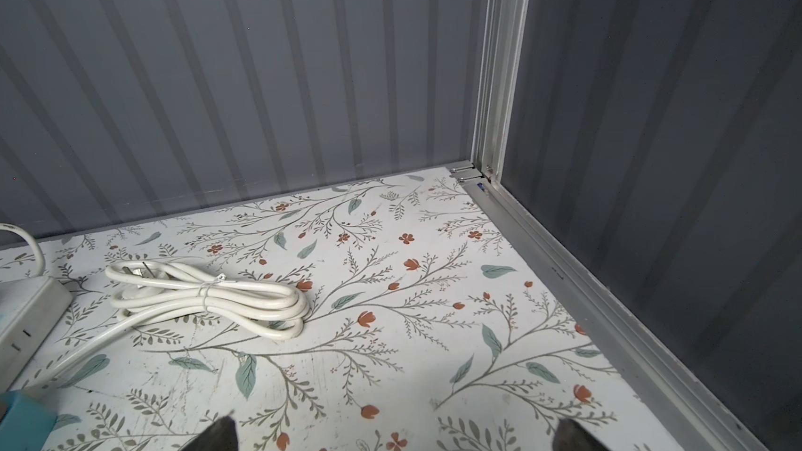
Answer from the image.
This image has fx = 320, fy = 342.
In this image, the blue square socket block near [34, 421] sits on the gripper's left.
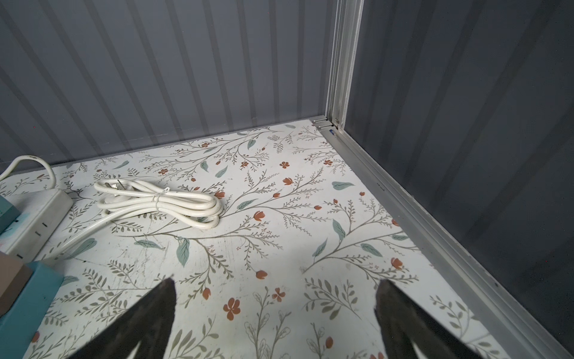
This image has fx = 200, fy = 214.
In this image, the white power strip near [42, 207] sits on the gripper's left.
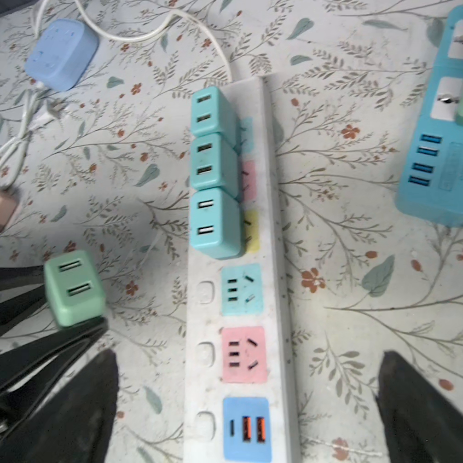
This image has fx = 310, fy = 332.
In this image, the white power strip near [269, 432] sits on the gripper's right.
